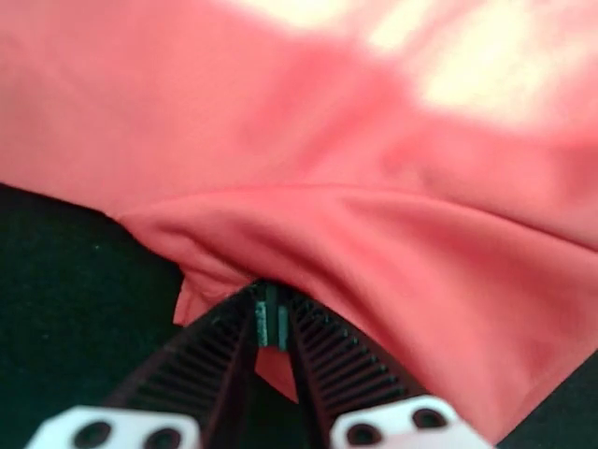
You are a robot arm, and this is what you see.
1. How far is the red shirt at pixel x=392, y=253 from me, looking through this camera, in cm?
12.6
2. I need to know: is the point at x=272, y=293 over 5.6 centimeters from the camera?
yes
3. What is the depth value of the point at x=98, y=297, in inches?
5.4
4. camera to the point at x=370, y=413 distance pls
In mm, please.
77
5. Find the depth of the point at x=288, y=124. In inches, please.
4.9
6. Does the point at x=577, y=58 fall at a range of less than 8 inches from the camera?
yes
